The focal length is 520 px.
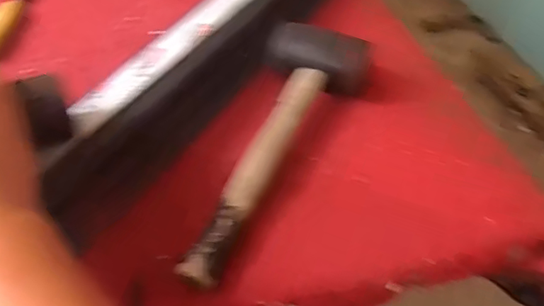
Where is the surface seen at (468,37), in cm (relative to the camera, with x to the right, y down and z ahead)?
(80.8, -47.6, 212.8)

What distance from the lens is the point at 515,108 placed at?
6.445ft

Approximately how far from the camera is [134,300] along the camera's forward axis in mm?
389

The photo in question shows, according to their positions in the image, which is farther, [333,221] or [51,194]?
[333,221]

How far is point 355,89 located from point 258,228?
8.04 inches

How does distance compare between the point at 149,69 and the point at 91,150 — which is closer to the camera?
the point at 91,150

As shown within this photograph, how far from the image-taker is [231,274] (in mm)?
407

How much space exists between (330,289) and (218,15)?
1.030 ft

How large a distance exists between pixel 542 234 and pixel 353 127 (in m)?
0.20

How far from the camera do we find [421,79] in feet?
1.88

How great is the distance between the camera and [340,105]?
21.61 inches

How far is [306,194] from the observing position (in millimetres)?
462

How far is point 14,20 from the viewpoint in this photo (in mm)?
635

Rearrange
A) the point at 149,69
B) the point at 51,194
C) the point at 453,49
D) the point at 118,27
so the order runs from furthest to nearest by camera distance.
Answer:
the point at 453,49, the point at 118,27, the point at 149,69, the point at 51,194

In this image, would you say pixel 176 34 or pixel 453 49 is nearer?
pixel 176 34

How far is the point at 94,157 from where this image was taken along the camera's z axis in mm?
426

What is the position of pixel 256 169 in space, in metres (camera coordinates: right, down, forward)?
(-0.014, 0.015, 0.458)

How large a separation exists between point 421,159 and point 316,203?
0.12 metres

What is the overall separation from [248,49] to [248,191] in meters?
0.20

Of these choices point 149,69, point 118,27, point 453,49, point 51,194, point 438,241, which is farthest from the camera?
point 453,49

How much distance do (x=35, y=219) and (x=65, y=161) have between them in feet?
0.25

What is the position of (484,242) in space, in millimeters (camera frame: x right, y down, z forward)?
(178, 75, 435)

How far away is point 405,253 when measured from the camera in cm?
41.7
